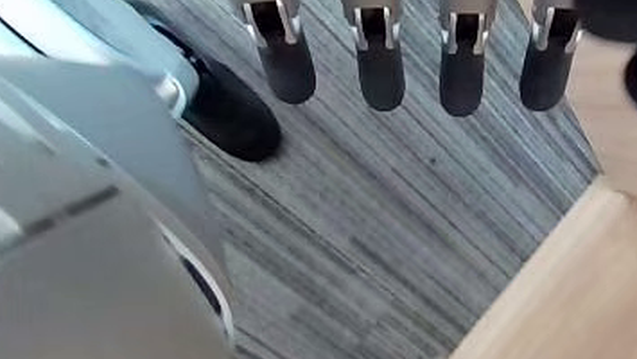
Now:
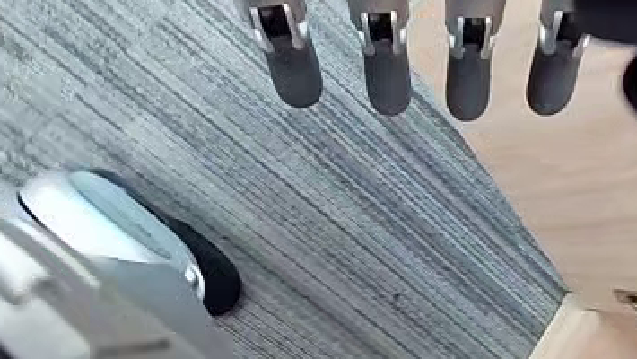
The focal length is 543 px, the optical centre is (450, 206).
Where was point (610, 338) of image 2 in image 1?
[635, 222]
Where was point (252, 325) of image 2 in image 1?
[296, 174]
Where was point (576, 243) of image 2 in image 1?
[621, 124]
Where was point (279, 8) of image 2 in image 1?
on the gripper
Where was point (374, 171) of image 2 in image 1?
[421, 29]
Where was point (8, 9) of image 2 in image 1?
out of view
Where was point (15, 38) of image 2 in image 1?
out of view
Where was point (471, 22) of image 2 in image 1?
on the gripper
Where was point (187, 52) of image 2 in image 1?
out of view
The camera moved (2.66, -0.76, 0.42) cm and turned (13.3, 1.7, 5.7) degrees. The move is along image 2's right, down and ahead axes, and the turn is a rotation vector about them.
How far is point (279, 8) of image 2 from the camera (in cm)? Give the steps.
Same point in image 1: it moves with the camera, so can't triangulate
Estimated depth ≈ 12.6 cm
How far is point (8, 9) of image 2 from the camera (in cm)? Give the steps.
Same point in image 1: out of view, so can't triangulate
Estimated depth ≈ 50.4 cm
